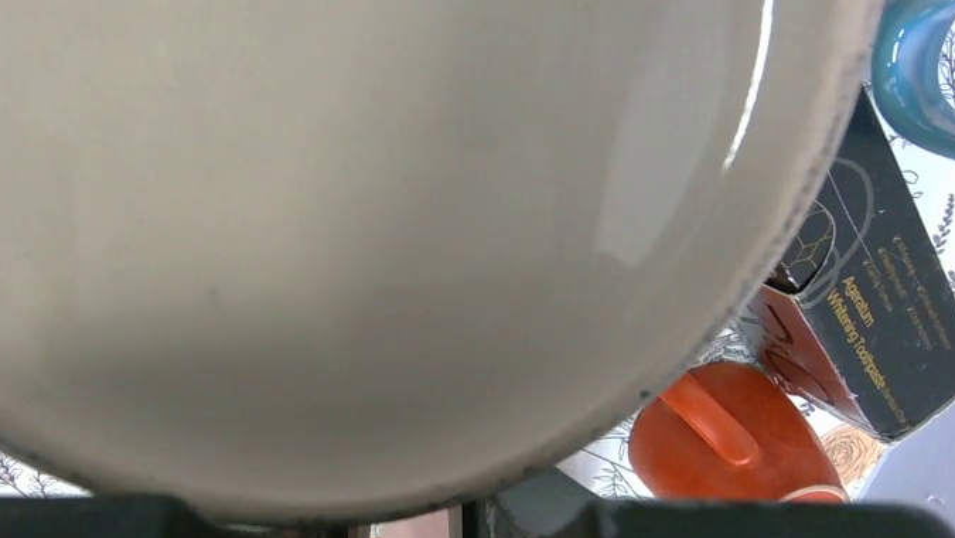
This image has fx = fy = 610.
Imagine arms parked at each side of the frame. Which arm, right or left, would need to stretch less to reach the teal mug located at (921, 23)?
right
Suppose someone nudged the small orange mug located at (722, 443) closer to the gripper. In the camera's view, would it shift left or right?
left
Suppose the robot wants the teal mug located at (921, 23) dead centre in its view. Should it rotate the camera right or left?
right
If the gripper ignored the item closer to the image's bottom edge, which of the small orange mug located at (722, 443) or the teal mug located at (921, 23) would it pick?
the teal mug
